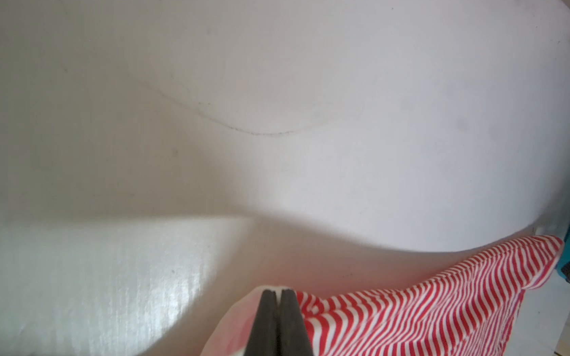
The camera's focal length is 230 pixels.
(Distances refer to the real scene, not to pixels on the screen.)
The distance separating the spot at pixel (470,155) and the spot at pixel (280,277) is roughly 19.0 cm.
The 3D distance between the spot at pixel (505,58) and the spot at pixel (283,51) comes to 20.5 cm.
In camera coordinates, the spot at pixel (505,58) has a depth of 19.3 cm.
The camera is separated from the spot at pixel (283,51) by 11.0 cm.
A string stretched from the spot at pixel (340,99) to the spot at pixel (498,38) would measure 15.9 cm.
Looking at the spot at pixel (63,17) and the spot at pixel (470,155), what sits nearer the lens is the spot at pixel (63,17).
The spot at pixel (340,99) sits 13.1 cm from the camera.
